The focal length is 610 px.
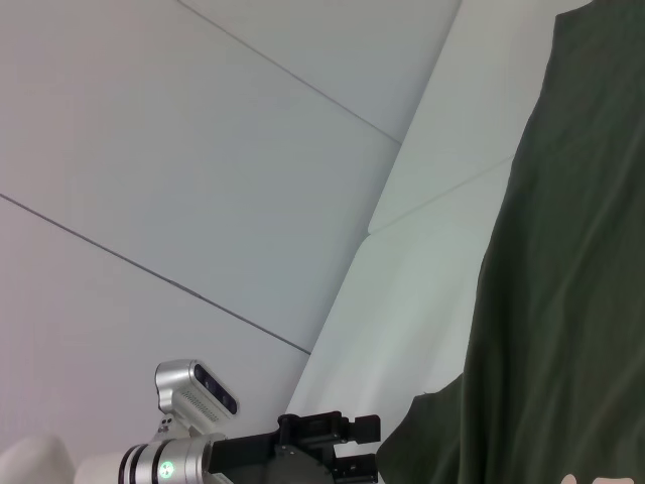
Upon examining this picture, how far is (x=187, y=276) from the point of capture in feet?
2.882

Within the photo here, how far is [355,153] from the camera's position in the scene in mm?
1016

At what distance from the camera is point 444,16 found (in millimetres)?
1129

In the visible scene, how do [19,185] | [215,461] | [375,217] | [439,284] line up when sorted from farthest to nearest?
[375,217] > [19,185] > [439,284] > [215,461]

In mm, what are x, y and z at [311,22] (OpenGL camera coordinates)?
(-27, 372, -1032)

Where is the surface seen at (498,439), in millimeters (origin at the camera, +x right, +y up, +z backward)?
(111, -127, -402)

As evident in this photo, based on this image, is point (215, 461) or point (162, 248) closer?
point (215, 461)

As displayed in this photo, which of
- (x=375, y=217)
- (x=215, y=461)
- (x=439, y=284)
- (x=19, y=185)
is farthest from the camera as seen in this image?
(x=375, y=217)

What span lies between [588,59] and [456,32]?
1.795ft

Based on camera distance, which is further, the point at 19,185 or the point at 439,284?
the point at 19,185

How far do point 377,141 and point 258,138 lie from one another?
0.681 ft

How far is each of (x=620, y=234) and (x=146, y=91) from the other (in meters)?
0.717

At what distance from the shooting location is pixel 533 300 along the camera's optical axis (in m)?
0.450

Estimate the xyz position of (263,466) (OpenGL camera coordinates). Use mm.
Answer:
(-44, -152, -419)

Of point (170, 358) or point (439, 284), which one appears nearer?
point (439, 284)

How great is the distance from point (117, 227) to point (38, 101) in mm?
203

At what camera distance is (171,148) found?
2.973 feet

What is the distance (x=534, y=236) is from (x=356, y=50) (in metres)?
0.658

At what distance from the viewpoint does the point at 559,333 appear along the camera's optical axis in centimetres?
40.6

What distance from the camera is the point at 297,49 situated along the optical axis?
3.323 feet

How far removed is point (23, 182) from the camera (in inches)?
32.46

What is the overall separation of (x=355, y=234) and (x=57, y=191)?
1.446ft

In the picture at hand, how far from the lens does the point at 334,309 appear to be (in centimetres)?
90.4
